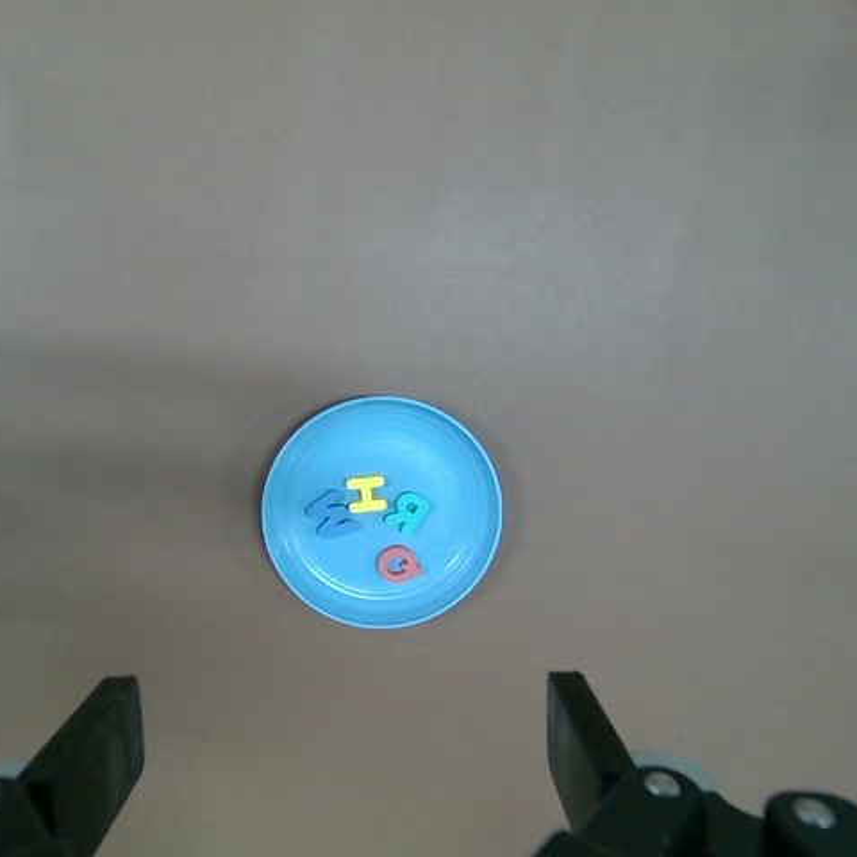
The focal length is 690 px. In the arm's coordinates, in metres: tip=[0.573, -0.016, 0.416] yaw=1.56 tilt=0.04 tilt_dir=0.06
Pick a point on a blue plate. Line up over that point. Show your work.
Blue plate: at (381, 507)
Where the gripper would land: (371, 424)
Gap right in the picture ≈ 0.007 m
Gap up in the picture ≈ -0.069 m
Picture right, in the arm's axes = (cos(yaw), sin(yaw)) = (cos(1.56), sin(1.56)) = (0.011, 1.000)
Picture up, in the arm's axes = (-sin(yaw), cos(yaw)) = (-1.000, 0.011)
Move = gap right · picture right + gap up · picture up = 0.007 · (0.011, 1.000) + (-0.069) · (-1.000, 0.011) = (0.069, 0.006) m
Goal = tip + move = (0.573, -0.016) + (0.069, 0.006) = (0.642, -0.010) m
Distance to move = √(0.069² + 0.006²) = 0.069 m
Lined up before moving (within 0.02 m)? 0.069 ≥ 0.02, so no
